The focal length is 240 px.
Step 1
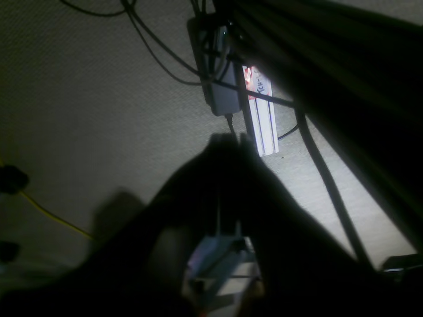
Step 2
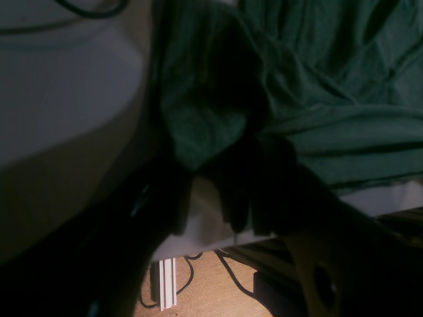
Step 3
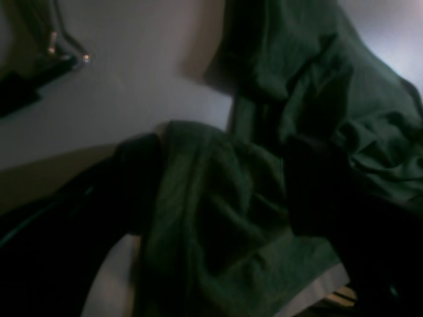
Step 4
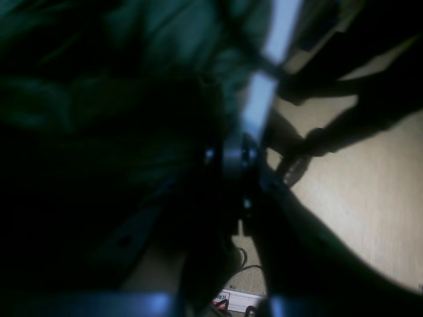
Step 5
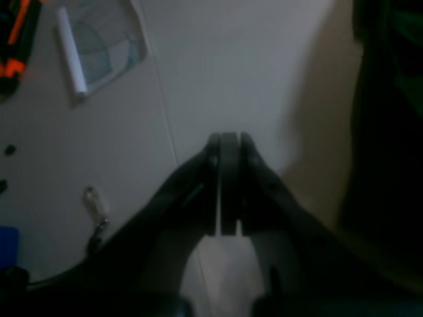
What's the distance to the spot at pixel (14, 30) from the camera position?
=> 325 mm.
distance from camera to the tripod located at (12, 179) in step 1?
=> 786 mm.
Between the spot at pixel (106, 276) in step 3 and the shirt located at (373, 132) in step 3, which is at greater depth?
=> The shirt located at (373, 132) in step 3.
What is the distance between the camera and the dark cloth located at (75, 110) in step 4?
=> 149 mm.
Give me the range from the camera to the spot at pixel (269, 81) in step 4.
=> 238 mm.
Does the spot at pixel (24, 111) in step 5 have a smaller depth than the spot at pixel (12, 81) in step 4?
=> No.
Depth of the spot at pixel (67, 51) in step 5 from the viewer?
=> 299 mm.
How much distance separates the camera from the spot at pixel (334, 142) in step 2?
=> 175 mm.
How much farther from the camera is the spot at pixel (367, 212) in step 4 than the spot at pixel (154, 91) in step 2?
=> 1130 mm.
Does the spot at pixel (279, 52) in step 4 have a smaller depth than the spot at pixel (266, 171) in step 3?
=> No.
